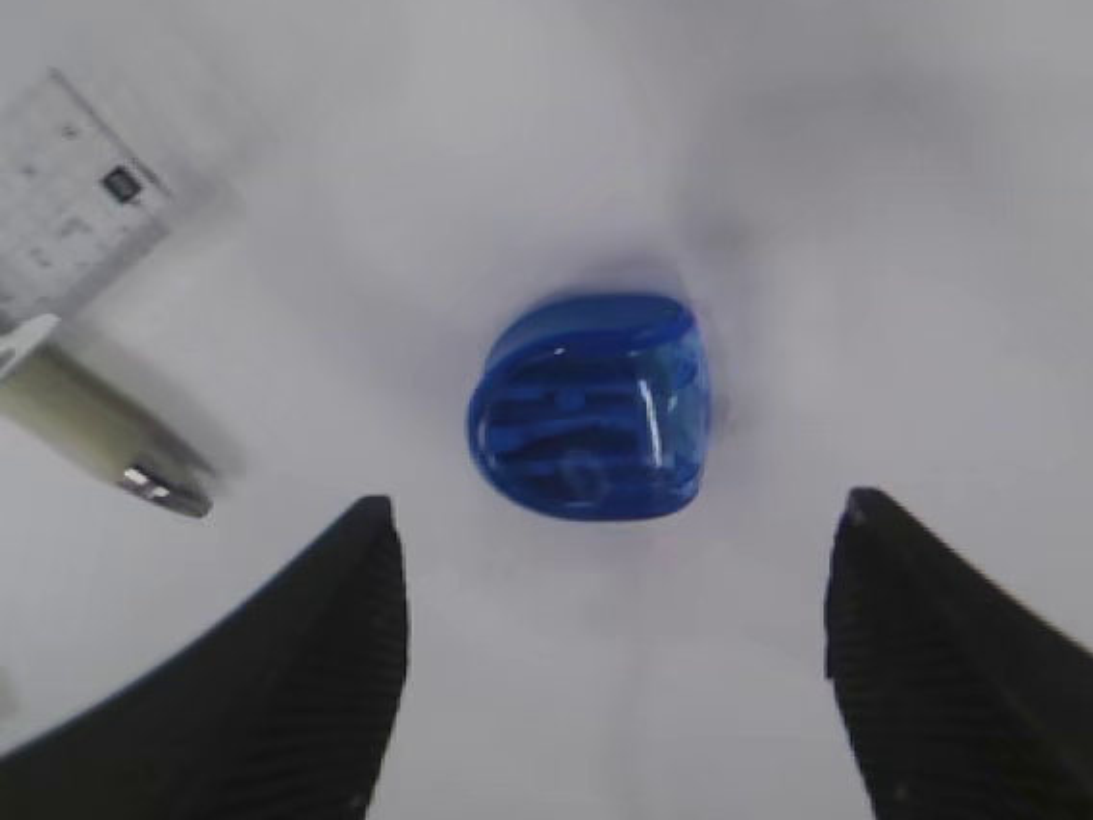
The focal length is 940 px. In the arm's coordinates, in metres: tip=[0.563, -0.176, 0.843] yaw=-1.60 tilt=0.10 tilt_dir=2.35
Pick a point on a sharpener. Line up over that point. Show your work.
Sharpener: pixel (587, 405)
Going straight down, the gripper lands at: (623, 375)
Gap right in the image ≈ -0.006 m
Gap up in the image ≈ -0.006 m
Image right, in the arm's axes = (cos(yaw), sin(yaw)) = (cos(-1.60), sin(-1.60)) = (-0.029, -1.000)
Image up, in the arm's axes = (-sin(yaw), cos(yaw)) = (1.000, -0.029)
Move = gap right · image right + gap up · image up = -0.006 · (-0.029, -1.000) + (-0.006) · (1.000, -0.029) = (-0.006, 0.006) m
Target = tip + move = (0.563, -0.176) + (-0.006, 0.006) = (0.557, -0.170) m
Length of the move = √((-0.006)² + 0.006²) = 0.008 m
Lined up already (within 0.02 m)? 0.008 < 0.02, so yes
